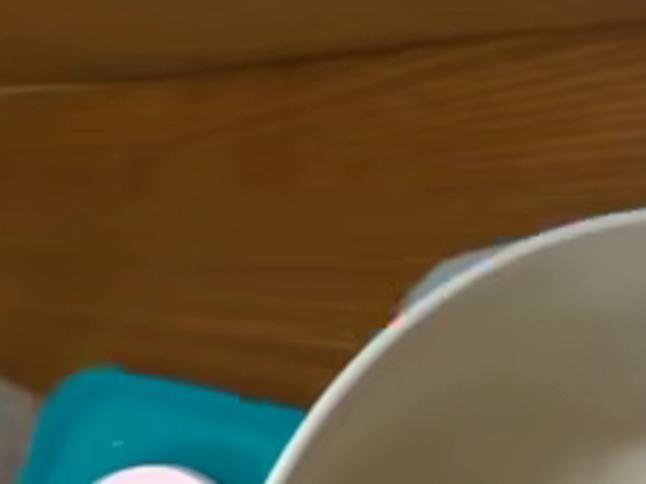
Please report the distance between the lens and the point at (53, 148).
67.8 cm

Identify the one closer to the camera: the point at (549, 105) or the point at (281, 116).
the point at (549, 105)

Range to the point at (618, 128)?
41.4 cm

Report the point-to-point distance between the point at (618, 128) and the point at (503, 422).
30.5 cm

